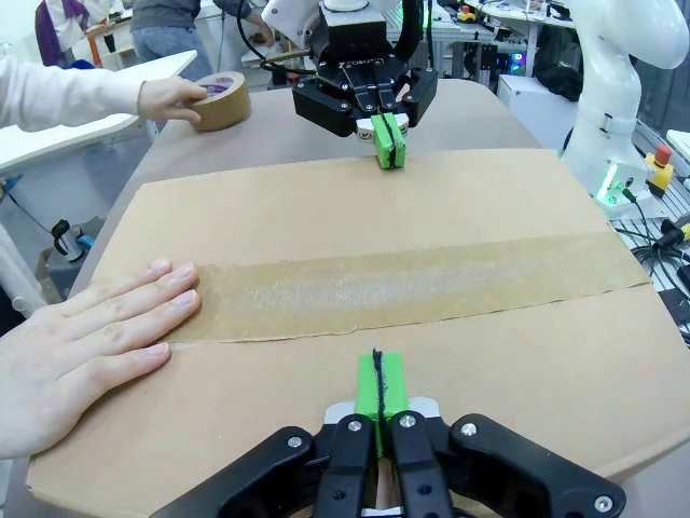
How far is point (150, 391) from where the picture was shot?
150 mm

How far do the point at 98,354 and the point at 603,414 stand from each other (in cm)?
23.7

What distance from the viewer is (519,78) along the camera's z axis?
1.837 m

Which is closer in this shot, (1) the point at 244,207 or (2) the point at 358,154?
(1) the point at 244,207

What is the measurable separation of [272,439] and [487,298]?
0.394 ft

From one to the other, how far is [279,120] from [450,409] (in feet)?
1.780

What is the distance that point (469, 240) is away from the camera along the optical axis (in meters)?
0.219

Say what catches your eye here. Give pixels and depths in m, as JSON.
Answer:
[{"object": "tape roll", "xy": [221, 101], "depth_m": 0.527}]

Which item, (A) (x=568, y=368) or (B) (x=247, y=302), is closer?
(A) (x=568, y=368)

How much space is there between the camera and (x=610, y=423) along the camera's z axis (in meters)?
0.123

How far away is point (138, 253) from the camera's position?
0.232 metres

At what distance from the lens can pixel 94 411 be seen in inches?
6.15

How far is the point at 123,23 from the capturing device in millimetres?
2696

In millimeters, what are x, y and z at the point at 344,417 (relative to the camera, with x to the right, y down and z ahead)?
(0, 44, 106)

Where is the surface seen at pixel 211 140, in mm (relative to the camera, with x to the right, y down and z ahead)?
(-200, -186, 548)

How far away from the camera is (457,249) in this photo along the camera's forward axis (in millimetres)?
212

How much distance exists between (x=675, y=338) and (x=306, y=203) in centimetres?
23.1

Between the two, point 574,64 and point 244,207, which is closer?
point 244,207
